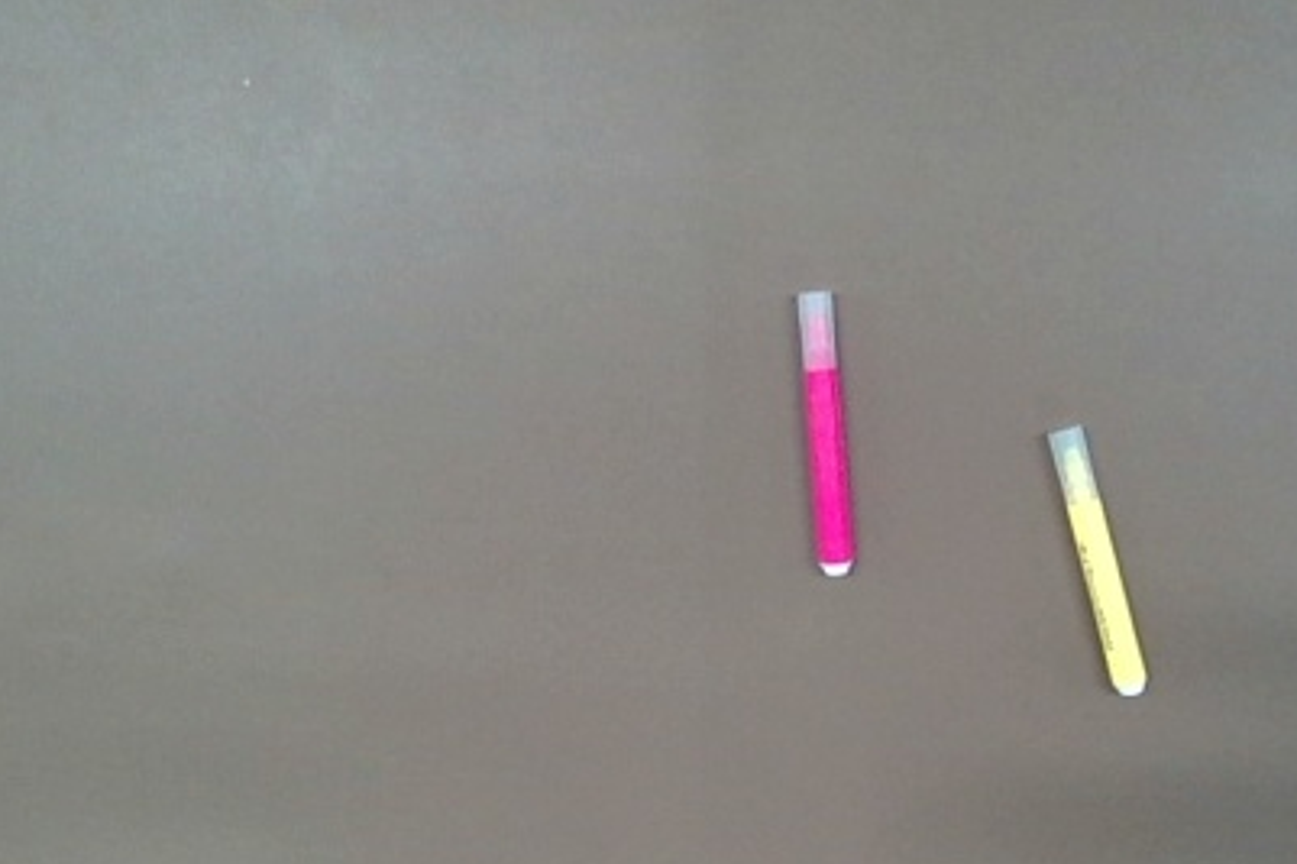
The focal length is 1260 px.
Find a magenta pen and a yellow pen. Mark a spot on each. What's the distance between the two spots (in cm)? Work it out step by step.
Magenta pen: pixel (816, 302), depth ≈ 57.6 cm
Yellow pen: pixel (1068, 444), depth ≈ 57.6 cm
Gap in the image plane ≈ 13.3 cm
Depth gap = 57.6 - 57.6 = 0.0 cm
Total distance = √(gap in the image plane² + depth gap²) = √(13.3² + 0.0²) = 13.3 cm
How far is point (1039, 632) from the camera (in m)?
0.603
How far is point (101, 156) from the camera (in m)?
0.592
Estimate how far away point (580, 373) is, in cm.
59.6
